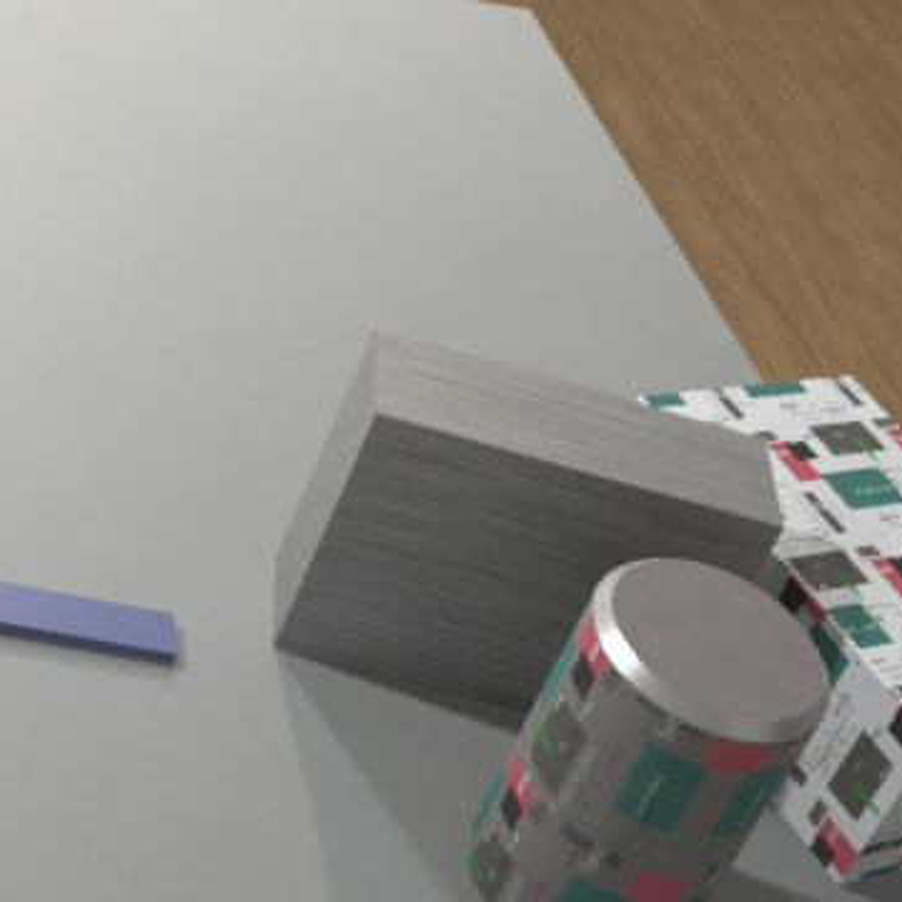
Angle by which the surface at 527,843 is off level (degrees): 90
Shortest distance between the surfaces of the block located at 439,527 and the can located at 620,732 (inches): 1.5
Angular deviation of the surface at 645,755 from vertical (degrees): 0
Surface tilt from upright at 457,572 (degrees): 0
